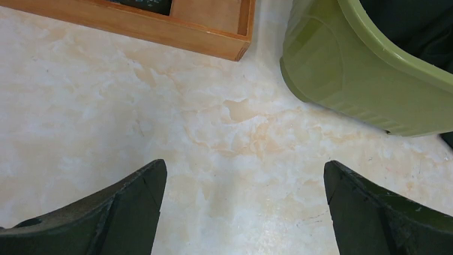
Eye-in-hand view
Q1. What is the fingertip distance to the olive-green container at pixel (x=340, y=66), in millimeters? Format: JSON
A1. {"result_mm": 170}

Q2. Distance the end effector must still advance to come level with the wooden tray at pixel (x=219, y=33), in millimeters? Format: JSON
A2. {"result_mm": 198}

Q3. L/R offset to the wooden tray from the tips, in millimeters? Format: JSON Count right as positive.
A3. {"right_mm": -29}

